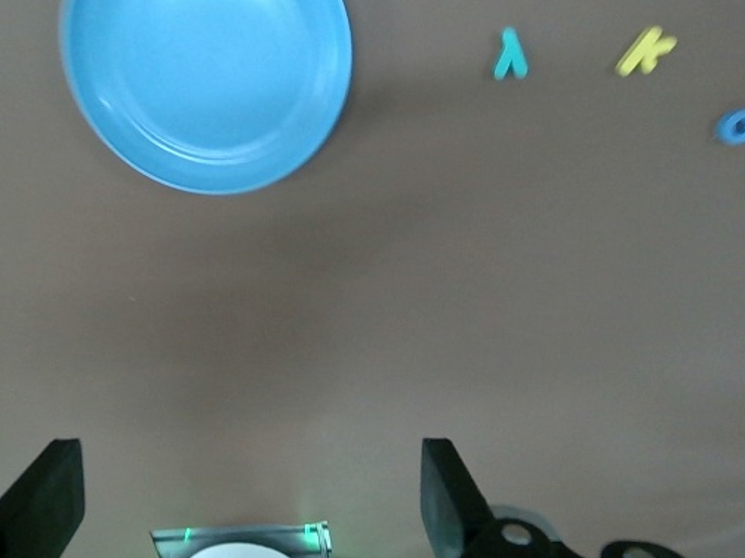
The blue plate at 205,36 lies ahead of the gripper tips, along the gripper axis, by twenty-six centimetres.
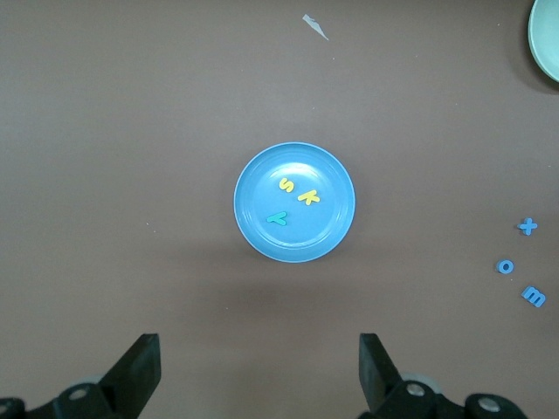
The blue plate at 293,201 lies ahead of the gripper tips, along the gripper axis, by forty-one centimetres.
